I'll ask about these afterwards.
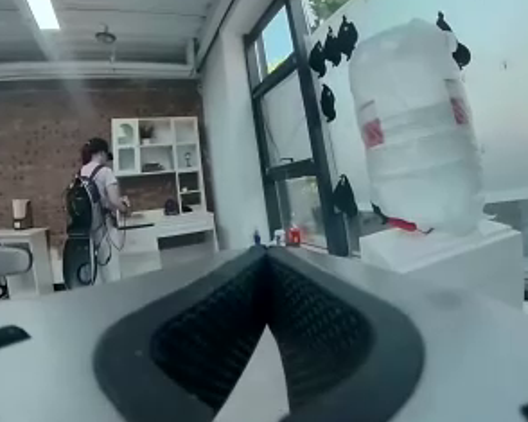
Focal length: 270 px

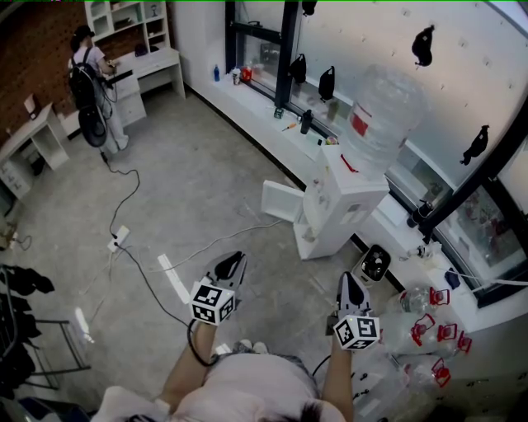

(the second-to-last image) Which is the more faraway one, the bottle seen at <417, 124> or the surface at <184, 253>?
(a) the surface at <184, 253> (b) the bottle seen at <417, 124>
(a) the surface at <184, 253>
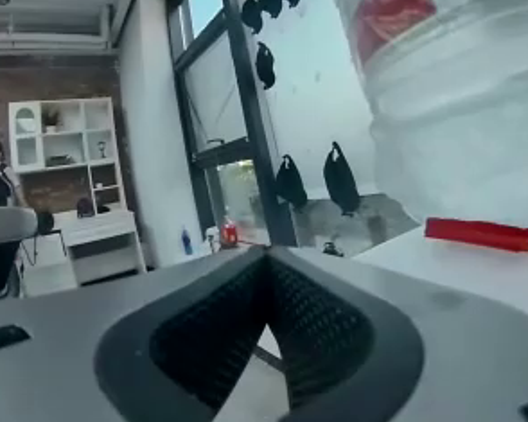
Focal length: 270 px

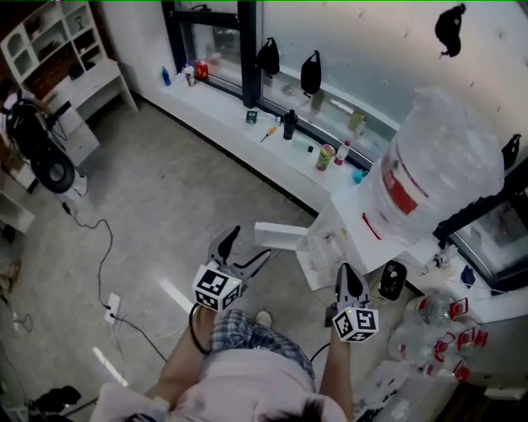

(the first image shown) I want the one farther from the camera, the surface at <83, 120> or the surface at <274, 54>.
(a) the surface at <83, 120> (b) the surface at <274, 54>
(a) the surface at <83, 120>
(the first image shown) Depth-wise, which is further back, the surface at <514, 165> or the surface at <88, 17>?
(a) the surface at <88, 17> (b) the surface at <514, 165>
(a) the surface at <88, 17>
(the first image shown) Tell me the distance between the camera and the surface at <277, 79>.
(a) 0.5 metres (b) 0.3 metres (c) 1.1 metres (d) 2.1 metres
(d) 2.1 metres
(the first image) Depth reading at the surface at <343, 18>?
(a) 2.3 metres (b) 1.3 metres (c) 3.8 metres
(b) 1.3 metres
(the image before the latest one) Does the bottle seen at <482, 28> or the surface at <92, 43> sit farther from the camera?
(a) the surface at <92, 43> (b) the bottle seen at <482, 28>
(a) the surface at <92, 43>
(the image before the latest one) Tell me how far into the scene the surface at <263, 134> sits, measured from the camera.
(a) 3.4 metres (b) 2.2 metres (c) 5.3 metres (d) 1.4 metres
(d) 1.4 metres
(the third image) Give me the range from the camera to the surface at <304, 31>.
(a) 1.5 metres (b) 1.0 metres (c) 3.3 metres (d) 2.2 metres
(b) 1.0 metres
